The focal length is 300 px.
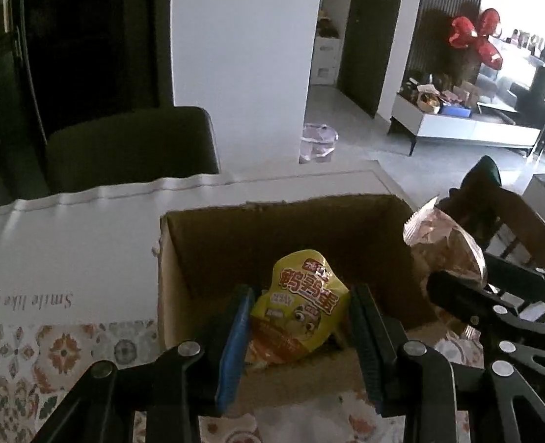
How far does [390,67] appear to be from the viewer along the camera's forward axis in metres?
2.25

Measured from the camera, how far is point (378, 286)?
1.120 ft

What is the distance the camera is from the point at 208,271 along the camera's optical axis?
312 millimetres

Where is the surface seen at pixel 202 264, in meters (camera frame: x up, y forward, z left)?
(-0.044, 0.302, 0.072)

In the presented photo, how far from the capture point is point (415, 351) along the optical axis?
70 millimetres

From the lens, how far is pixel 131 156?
0.54m

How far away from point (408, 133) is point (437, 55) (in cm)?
76.5

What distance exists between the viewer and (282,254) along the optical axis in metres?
0.32

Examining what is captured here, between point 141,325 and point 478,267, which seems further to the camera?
point 141,325

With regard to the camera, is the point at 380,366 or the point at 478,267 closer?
the point at 380,366

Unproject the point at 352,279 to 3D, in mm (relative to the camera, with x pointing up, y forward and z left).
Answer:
(-75, 371, -102)

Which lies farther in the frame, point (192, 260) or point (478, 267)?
point (192, 260)

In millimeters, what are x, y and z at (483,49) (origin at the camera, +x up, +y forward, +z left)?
(1380, 1676, -1646)

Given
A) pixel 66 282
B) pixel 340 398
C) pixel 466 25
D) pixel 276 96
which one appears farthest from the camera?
pixel 466 25

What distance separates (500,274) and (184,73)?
1251 mm

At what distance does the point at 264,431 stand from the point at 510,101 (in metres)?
3.64

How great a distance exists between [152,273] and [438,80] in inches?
101.63

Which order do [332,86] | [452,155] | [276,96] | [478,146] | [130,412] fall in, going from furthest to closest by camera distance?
[332,86] → [478,146] → [452,155] → [276,96] → [130,412]

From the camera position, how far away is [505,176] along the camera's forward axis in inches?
85.15

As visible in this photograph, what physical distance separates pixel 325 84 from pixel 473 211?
10.416ft

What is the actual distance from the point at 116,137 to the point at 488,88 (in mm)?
3082

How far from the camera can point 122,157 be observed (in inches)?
21.13

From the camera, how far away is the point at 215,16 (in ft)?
3.15
